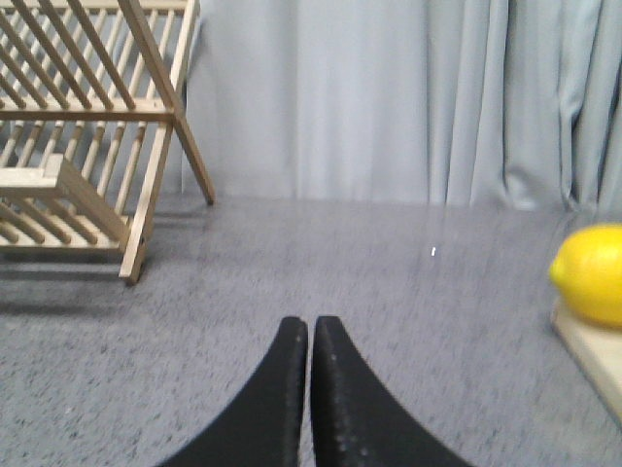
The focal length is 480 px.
Query: Of the two sideways gaps around the yellow lemon, is the gap to the left border the larger one?
Result: yes
Query: If I draw an arrow from the yellow lemon to the gripper, does it point left or right?
Result: left
